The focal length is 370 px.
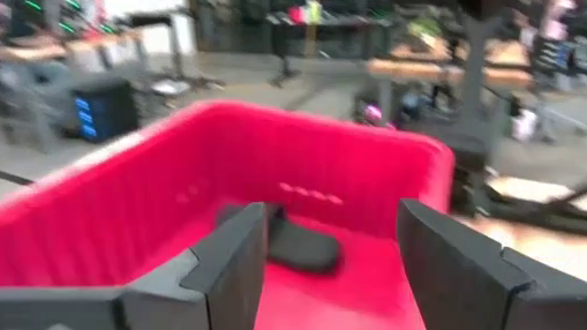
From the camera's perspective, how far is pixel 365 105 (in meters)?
2.612

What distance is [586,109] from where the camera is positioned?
3.669 meters

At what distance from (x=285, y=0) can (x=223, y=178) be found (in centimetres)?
497.5

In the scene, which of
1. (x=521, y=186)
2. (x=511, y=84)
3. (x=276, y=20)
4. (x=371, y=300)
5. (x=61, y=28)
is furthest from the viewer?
(x=276, y=20)

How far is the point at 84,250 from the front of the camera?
1.620 feet

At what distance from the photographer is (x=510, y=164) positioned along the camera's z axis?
8.973 feet

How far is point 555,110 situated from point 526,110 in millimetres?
500

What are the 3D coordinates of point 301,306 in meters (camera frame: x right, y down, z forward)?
(0.012, 0.205, 0.548)

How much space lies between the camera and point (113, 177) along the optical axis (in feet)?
1.684

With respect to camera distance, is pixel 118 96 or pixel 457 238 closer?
pixel 457 238

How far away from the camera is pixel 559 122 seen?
127.76 inches

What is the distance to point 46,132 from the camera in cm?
302.7

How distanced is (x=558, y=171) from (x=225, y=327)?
3187 millimetres

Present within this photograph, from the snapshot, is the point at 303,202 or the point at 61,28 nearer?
the point at 303,202

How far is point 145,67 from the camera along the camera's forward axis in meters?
3.833

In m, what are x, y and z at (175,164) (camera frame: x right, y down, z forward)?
(-0.196, -0.001, 0.628)

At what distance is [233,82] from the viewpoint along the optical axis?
4775mm

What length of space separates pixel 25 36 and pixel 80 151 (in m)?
1.058

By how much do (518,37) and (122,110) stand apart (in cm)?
312.0

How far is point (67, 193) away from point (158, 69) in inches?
183.11

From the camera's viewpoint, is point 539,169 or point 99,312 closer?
point 99,312

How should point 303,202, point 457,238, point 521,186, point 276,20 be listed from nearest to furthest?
point 457,238 < point 303,202 < point 521,186 < point 276,20

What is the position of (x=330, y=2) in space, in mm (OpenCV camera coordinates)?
(466, -2043, 4623)
